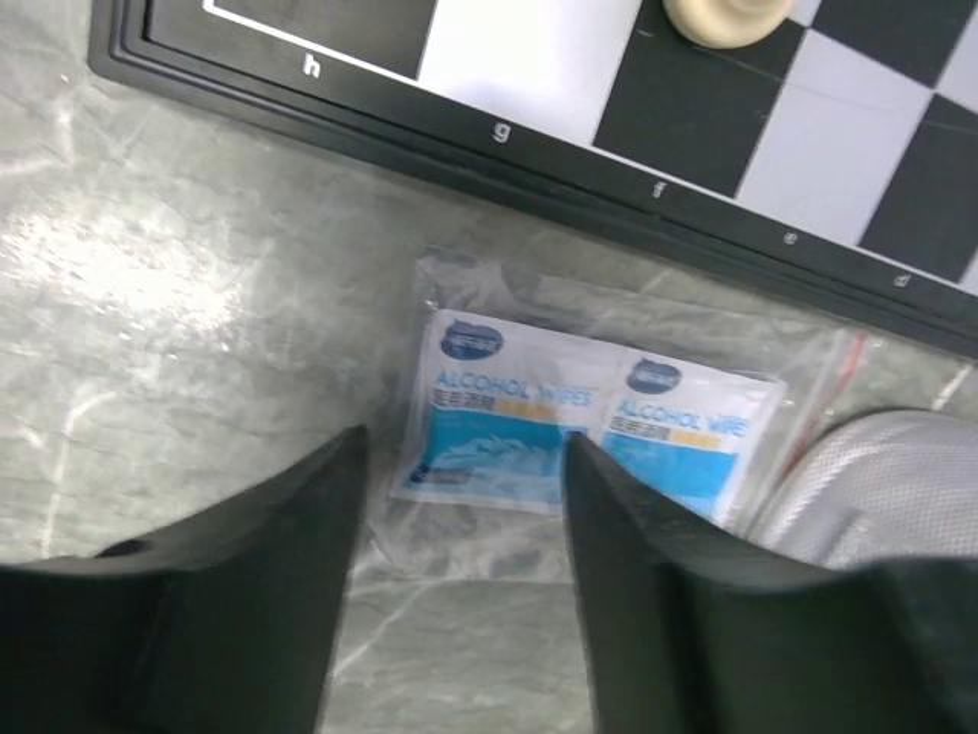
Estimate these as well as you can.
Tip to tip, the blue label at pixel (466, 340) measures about 1.4 centimetres.
